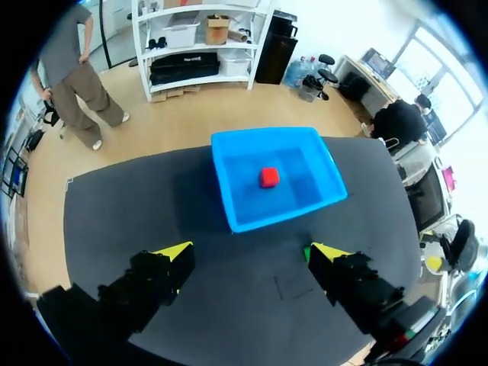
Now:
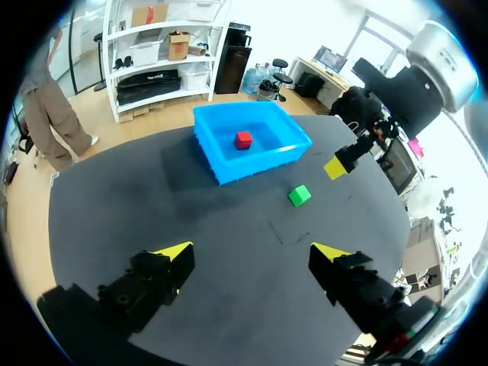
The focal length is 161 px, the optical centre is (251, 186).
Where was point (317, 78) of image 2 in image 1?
[363, 81]
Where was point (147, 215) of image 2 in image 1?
[155, 250]
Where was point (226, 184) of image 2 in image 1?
[239, 233]
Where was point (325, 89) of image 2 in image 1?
[370, 94]
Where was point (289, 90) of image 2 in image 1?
[333, 88]
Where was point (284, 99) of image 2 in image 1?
[327, 98]
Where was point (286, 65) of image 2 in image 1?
[332, 62]
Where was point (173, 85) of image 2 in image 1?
[210, 69]
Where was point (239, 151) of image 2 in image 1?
[262, 190]
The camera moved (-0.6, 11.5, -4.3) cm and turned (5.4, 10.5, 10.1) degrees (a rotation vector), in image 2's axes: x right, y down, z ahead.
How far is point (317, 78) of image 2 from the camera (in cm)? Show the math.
In image 1: (363, 81)
Lens distortion: too large to triangulate
Estimated depth ~ 211.2 cm
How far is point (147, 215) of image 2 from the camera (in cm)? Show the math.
In image 1: (155, 250)
Lens distortion: too large to triangulate
Estimated depth ~ 23.0 cm
